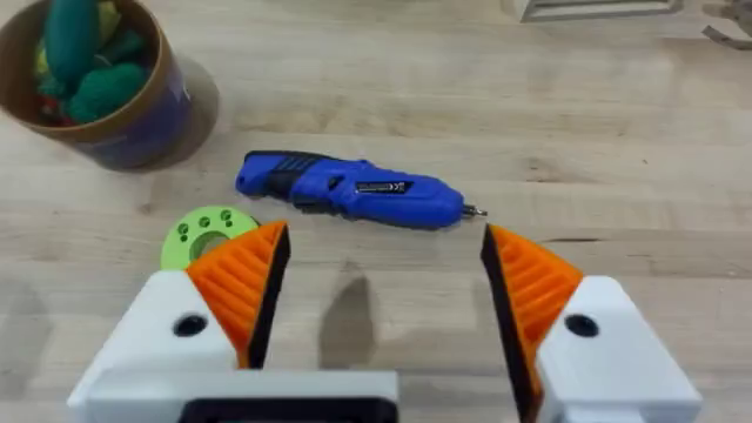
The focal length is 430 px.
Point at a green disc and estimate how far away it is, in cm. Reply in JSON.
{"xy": [213, 222], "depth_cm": 39.2}
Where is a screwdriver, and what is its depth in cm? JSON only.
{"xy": [333, 186], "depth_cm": 37.9}
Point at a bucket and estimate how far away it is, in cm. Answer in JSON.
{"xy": [123, 140], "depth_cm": 35.1}
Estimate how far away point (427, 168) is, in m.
0.438
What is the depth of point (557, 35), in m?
0.490
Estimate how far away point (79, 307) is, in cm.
38.0
